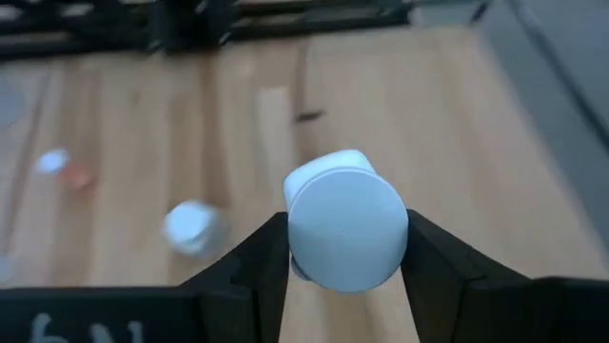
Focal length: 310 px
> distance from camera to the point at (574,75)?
Approximately 1572 millimeters.
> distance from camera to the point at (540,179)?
Approximately 450 millimeters.
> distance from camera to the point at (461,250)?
Approximately 75 millimeters.
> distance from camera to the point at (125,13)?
Approximately 517 millimeters.
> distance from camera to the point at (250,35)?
Approximately 529 millimeters.
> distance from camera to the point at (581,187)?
Approximately 1290 millimeters.
